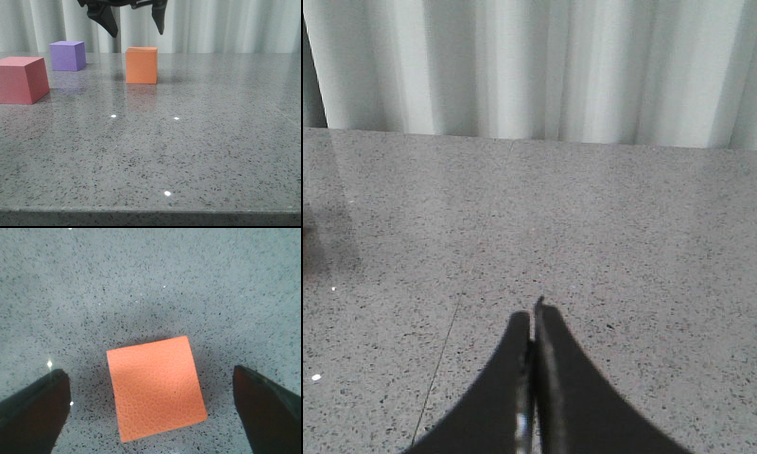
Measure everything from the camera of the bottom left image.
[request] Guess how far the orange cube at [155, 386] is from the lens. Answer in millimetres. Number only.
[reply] 154
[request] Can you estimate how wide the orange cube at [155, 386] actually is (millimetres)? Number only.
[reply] 57
